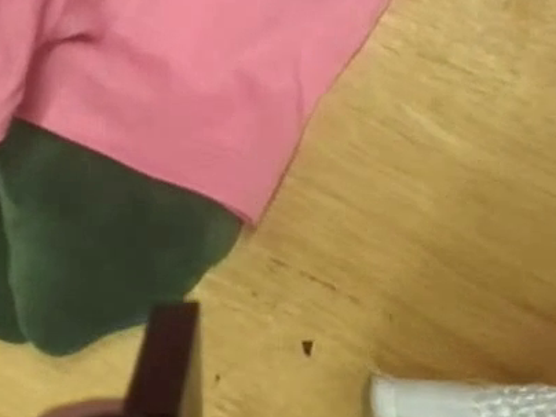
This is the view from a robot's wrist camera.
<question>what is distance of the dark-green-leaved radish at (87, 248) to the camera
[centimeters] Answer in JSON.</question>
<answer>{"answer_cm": 26.7}</answer>
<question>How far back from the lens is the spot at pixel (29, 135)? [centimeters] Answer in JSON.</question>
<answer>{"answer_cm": 24.9}</answer>
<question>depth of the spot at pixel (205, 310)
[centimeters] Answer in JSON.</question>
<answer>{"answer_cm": 29.5}</answer>
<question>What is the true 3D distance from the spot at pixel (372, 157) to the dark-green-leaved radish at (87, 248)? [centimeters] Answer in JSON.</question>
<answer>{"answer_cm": 8.5}</answer>
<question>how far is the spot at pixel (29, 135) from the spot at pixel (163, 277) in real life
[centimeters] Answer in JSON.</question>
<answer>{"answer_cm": 5.4}</answer>
